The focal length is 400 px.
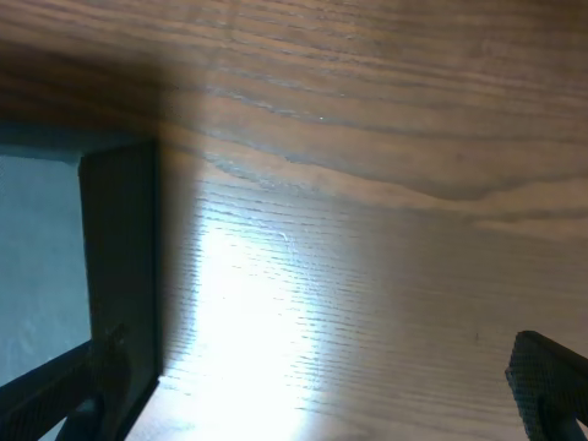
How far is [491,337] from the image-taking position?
271 mm

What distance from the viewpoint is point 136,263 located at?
0.250m

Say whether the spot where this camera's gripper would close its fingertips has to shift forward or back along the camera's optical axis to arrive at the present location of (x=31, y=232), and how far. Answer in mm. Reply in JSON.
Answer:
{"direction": "forward", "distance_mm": 96}

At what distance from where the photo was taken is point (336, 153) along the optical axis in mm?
246

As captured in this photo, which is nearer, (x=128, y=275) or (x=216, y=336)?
(x=128, y=275)

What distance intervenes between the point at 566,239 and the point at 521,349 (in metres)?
0.201

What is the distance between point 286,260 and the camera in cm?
27.0

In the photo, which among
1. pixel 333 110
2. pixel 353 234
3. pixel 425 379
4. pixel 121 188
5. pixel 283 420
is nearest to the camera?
pixel 121 188

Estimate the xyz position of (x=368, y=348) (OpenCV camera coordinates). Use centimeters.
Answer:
(5.4, 9.2, 28.4)

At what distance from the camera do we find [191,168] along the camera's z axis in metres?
0.259

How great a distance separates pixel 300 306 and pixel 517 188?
0.531 ft

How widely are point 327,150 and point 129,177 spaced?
11.6 centimetres

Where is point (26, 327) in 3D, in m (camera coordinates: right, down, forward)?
(-0.134, 0.054, 0.207)

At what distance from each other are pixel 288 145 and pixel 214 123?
0.155ft

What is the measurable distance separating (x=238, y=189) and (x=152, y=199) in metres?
0.055

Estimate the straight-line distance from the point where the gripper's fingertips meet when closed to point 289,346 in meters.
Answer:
0.203

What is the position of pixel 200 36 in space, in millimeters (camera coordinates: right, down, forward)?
(-54, -108, 235)

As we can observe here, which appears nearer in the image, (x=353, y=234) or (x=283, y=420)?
(x=353, y=234)

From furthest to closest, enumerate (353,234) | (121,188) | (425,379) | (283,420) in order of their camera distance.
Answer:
(283,420) → (425,379) → (353,234) → (121,188)

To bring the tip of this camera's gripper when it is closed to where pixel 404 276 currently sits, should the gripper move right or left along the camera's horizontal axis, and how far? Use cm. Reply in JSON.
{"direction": "right", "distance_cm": 7.0}

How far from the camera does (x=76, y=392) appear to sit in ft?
0.257

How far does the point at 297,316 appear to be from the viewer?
0.282 metres

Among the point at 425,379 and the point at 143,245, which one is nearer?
the point at 143,245

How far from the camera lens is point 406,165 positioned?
0.798ft

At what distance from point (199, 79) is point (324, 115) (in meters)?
0.078

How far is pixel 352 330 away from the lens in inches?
11.05

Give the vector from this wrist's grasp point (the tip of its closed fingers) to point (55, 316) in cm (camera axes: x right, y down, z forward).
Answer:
(-12.3, 1.3, 10.8)
